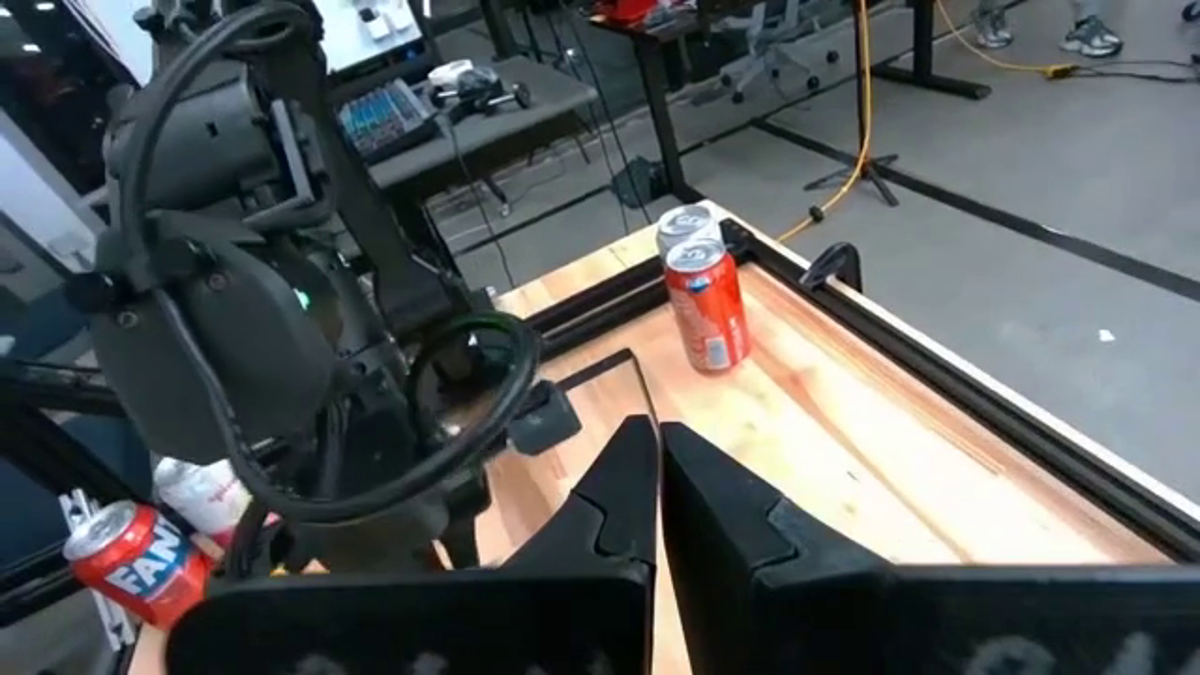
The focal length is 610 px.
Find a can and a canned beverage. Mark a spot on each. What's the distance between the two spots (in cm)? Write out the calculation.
Can: at (135, 559), depth ≈ 48.5 cm
Canned beverage: at (702, 270), depth ≈ 53.7 cm
Difference in the image plane ≈ 52.2 cm
Depth difference = 53.7 - 48.5 = 5.2 cm
Straight-line distance = sqrt(difference in the image plane^2 + depth difference^2) = sqrt(52.2^2 + 5.2^2) = 52.5 cm
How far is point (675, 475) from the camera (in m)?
0.084
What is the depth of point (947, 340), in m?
1.695
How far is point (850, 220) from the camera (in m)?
2.311
